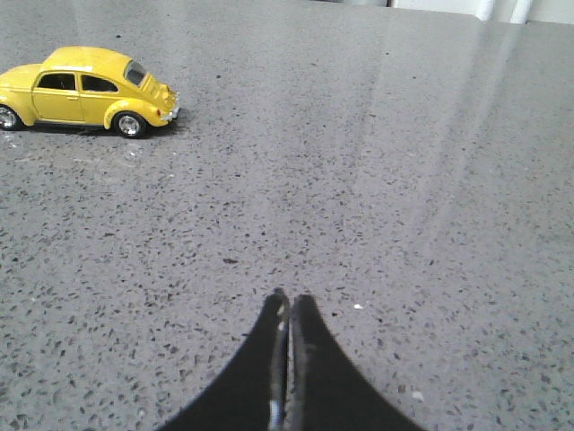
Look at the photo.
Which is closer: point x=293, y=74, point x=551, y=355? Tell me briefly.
Point x=551, y=355 is in front.
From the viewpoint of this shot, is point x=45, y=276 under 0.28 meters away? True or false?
true
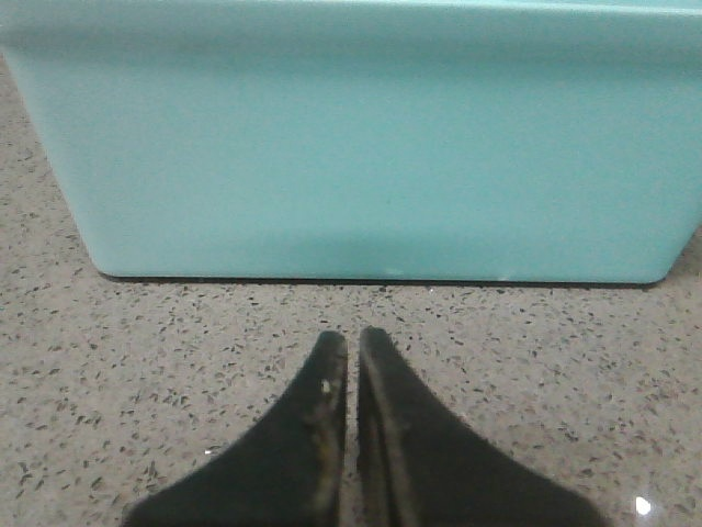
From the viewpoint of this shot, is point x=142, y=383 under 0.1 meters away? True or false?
false
